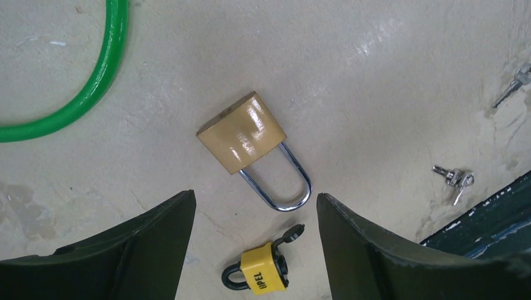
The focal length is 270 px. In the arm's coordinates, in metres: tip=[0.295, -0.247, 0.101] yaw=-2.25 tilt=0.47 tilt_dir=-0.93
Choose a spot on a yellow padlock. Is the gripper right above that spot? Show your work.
Yellow padlock: pixel (242, 134)
Where the gripper would land: (247, 150)
Gap right in the image ≈ -0.003 m
Gap up in the image ≈ 0.014 m
Image right, in the arm's axes = (cos(yaw), sin(yaw)) = (cos(-2.25), sin(-2.25)) = (-0.628, -0.778)
Image up, in the arm's axes = (-sin(yaw), cos(yaw)) = (0.778, -0.628)
Move = gap right × image right + gap up × image up = -0.003 × (-0.628, -0.778) + 0.014 × (0.778, -0.628) = (0.013, -0.006) m
New position = tip + move = (0.295, -0.247) + (0.013, -0.006) = (0.308, -0.253) m
Length of the move = √(0.013² + (-0.006)²) = 0.014 m
Lined up (within 0.02 m)? 0.014 < 0.02, so yes
